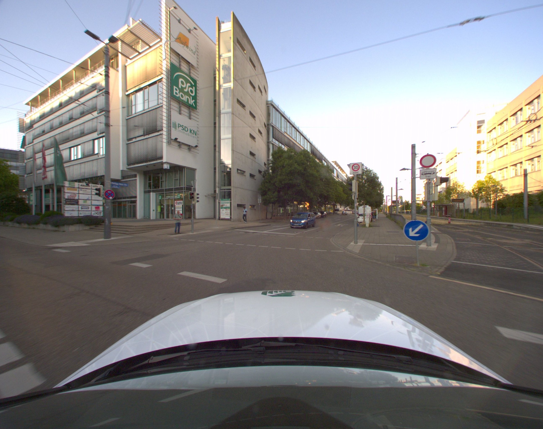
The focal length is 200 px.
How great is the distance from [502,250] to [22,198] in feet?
157

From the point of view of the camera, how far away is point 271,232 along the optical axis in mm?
17422

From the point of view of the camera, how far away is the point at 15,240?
40.6ft

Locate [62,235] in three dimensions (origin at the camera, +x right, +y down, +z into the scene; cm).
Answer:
(-1507, 156, 1440)

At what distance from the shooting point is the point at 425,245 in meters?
9.35

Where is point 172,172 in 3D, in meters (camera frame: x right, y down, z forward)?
(-12.78, -4.98, 25.36)

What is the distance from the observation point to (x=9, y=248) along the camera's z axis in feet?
31.9

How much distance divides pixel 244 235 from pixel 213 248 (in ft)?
17.7

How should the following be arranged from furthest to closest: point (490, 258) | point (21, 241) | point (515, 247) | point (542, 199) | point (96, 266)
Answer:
point (542, 199) > point (21, 241) > point (515, 247) > point (490, 258) > point (96, 266)

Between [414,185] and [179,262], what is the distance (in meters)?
16.9

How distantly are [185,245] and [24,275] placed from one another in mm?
5325

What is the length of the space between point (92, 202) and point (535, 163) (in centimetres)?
6062

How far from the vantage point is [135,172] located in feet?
90.9

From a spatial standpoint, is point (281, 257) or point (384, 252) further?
point (384, 252)

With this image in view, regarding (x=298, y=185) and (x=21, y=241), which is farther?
(x=298, y=185)

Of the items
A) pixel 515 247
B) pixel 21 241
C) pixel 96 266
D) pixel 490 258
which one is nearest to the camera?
pixel 96 266

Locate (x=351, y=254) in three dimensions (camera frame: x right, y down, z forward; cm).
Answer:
(293, 156, 786)

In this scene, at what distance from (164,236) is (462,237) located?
19396 mm

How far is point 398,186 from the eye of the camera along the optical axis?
30.1 metres

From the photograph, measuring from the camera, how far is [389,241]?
1134cm

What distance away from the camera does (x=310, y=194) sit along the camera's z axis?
28522mm

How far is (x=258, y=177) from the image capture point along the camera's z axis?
30.9 metres

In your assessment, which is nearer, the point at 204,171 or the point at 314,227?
the point at 314,227
